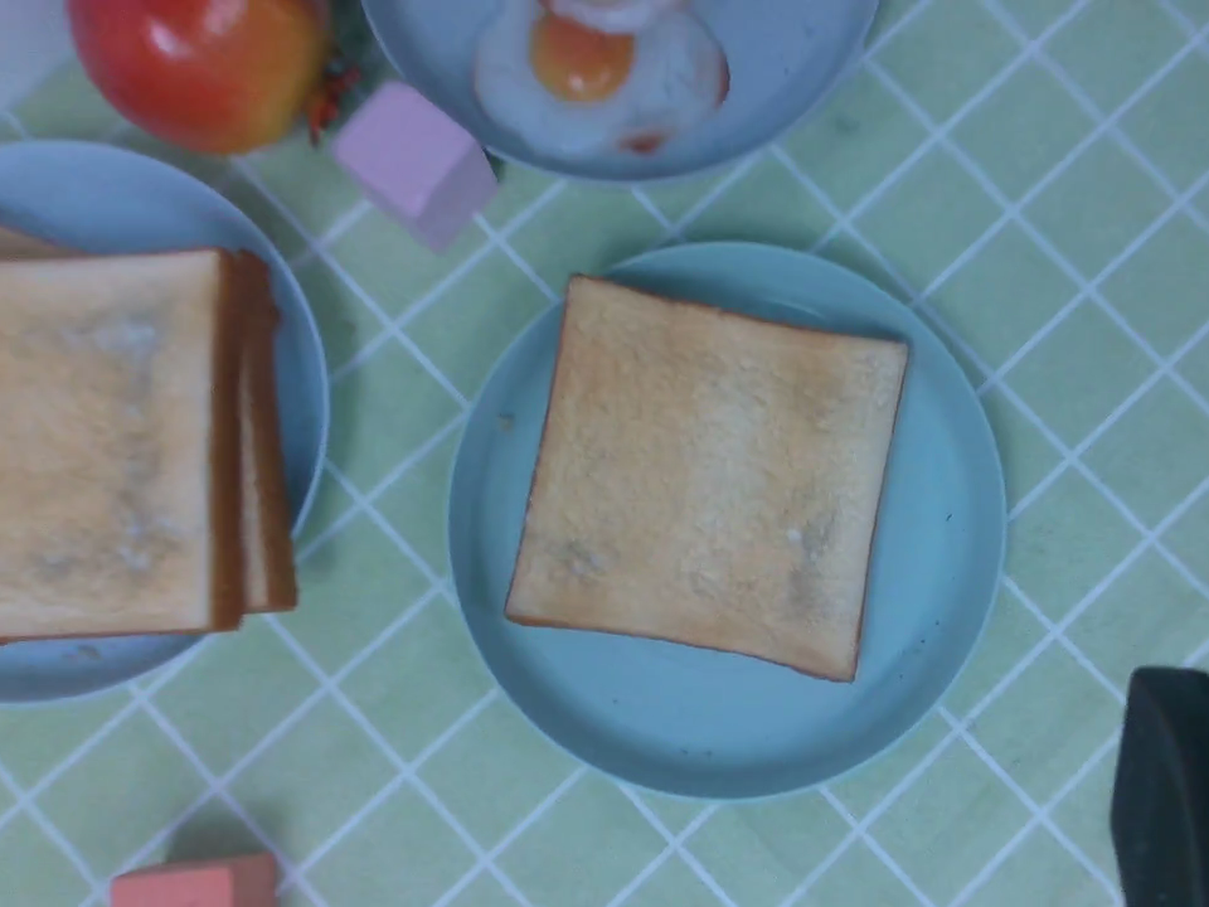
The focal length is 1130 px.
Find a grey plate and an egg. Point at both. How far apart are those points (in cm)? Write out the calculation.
Grey plate: at (88, 197), depth ≈ 41.0 cm
Egg: at (597, 92), depth ≈ 43.4 cm
Gap in the image plane ≈ 18.5 cm
Depth gap = 43.4 − 41.0 = 2.4 cm
Total distance = √(gap in the image plane² + depth gap²) = √(18.5² + 2.4²) = 18.7 cm
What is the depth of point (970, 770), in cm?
40.3
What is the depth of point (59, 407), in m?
0.34
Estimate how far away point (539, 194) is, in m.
0.44
